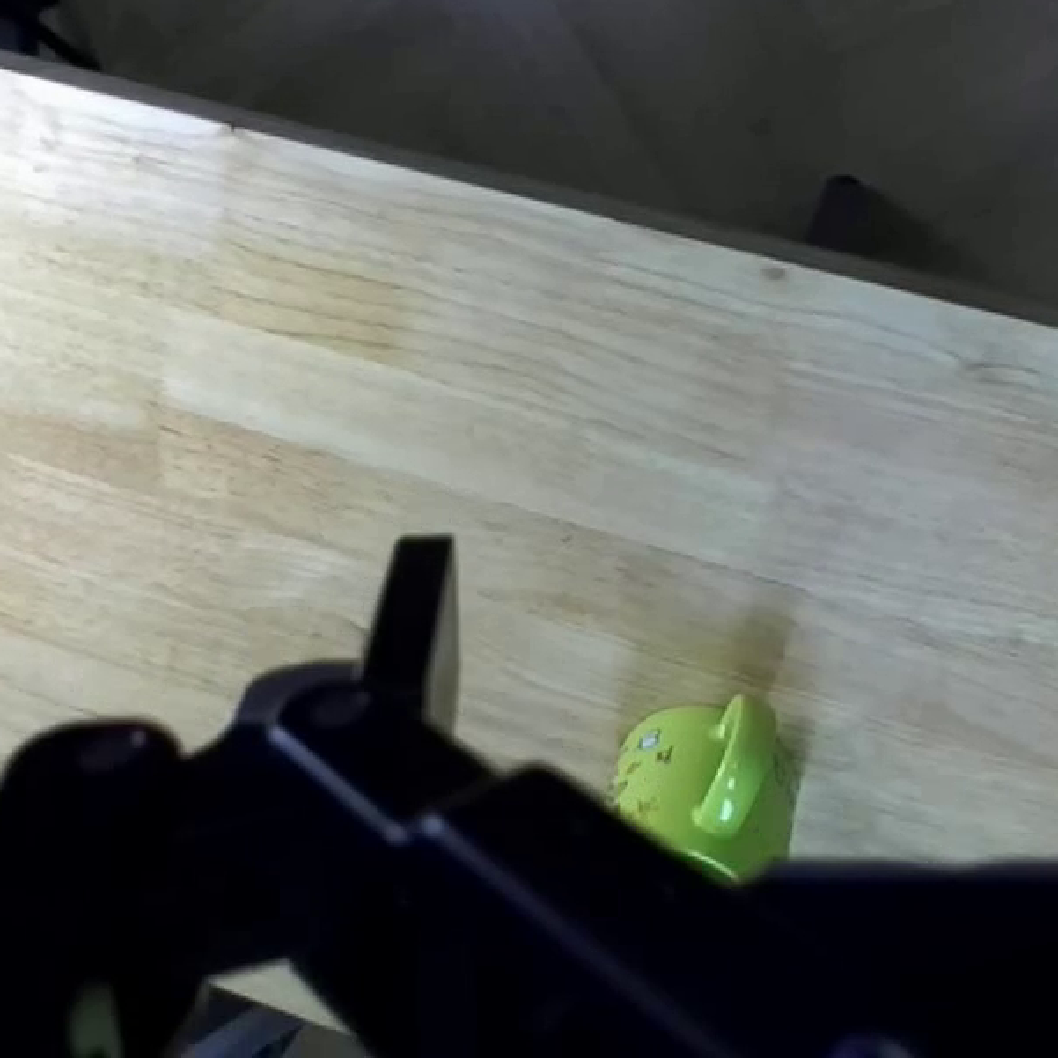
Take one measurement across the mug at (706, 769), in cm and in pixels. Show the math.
Real span ≈ 7.8 cm
Opposite edges: (635, 727), (791, 820)
Span in pixels = √((791 − 635)² + (820 − 727)²) = 182 px
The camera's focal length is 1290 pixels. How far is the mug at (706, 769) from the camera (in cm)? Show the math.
Depth = focal length × real span ÷ span in pixels = 1290 × 7.8 ÷ 182 = 55.3 cm
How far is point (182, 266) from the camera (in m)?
0.568
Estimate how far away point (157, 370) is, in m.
0.594
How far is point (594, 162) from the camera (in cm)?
150.6
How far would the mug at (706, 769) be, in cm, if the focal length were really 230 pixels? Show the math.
Depth = focal length × real span ÷ span in pixels = 230 × 7.8 ÷ 182 = 9.9 cm
